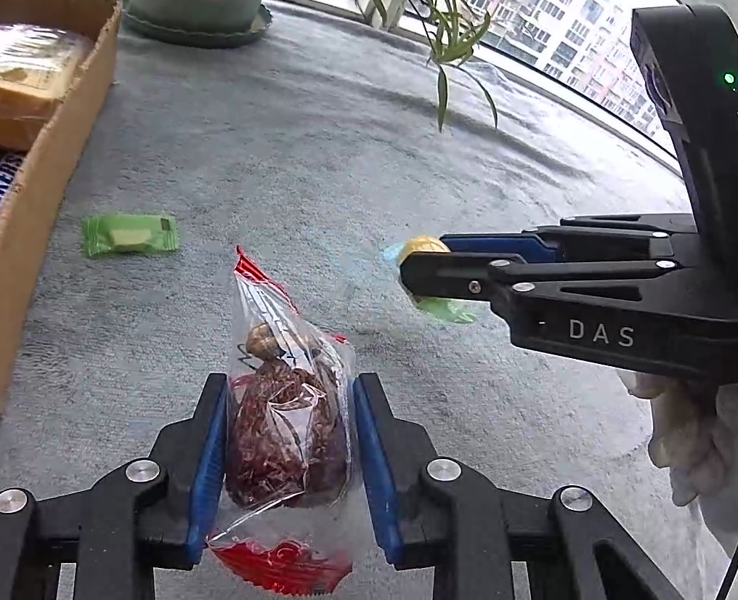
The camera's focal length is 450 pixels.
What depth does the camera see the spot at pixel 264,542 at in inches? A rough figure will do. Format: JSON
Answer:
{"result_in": 4}
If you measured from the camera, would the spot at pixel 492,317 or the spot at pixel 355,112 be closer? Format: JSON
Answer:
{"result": "spot at pixel 492,317"}
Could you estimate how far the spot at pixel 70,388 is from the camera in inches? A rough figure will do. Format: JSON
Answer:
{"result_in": 5}
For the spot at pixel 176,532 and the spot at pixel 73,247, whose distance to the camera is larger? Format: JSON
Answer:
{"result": "spot at pixel 73,247"}
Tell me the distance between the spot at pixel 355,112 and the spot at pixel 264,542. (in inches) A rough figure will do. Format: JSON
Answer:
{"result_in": 13}
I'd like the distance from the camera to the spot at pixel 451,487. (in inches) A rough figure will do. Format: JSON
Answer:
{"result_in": 3}
